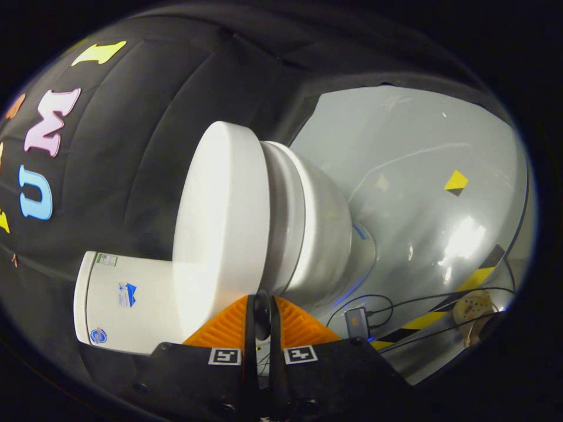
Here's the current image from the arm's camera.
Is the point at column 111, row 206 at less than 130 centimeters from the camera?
Yes
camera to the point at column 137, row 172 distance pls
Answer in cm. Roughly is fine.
61 centimeters
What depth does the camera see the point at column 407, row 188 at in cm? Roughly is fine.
33 centimeters
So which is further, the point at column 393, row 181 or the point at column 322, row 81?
The point at column 322, row 81
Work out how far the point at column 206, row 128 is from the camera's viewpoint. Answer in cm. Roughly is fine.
67 centimeters
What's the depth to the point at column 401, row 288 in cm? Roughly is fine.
27 centimeters
